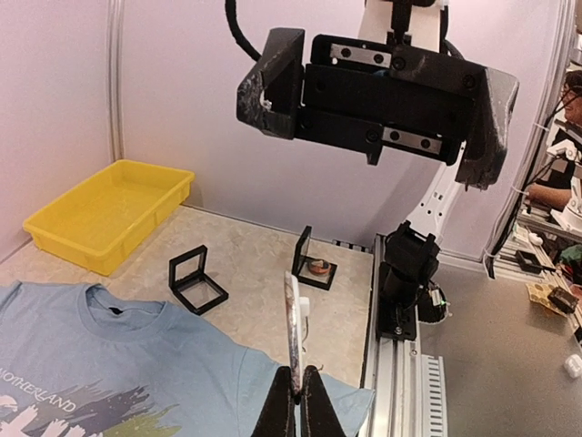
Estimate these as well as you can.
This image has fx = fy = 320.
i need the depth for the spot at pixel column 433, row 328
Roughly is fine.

50 cm.

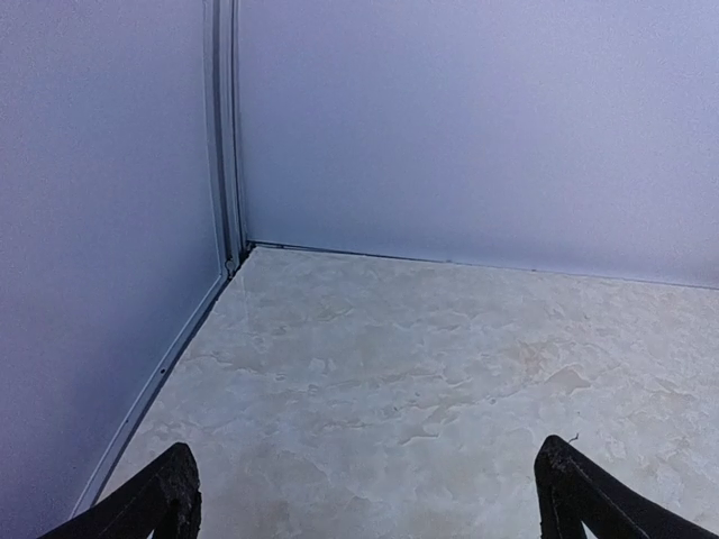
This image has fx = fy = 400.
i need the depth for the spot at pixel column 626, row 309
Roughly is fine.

39 cm.

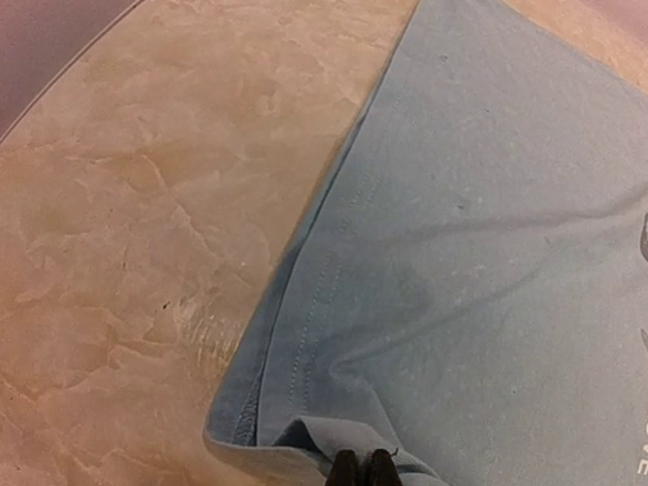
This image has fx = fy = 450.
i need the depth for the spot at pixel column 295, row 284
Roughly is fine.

20 cm.

